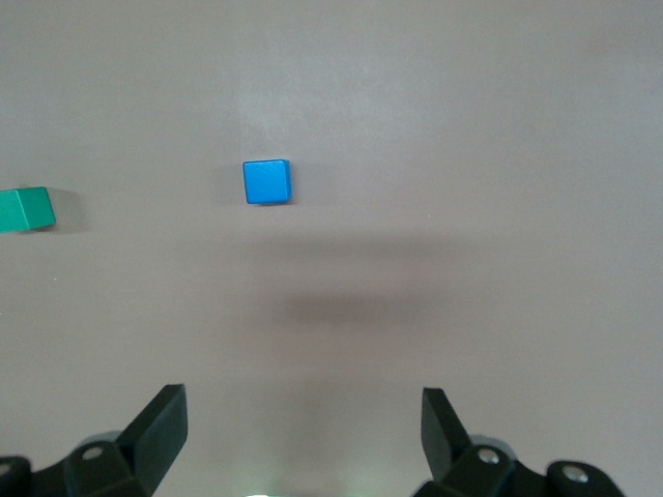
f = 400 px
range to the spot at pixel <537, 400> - 58.8cm
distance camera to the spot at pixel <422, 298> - 55.4cm
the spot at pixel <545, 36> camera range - 48.1cm
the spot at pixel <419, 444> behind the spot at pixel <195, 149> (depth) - 9.4cm
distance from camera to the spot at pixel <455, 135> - 50.7cm
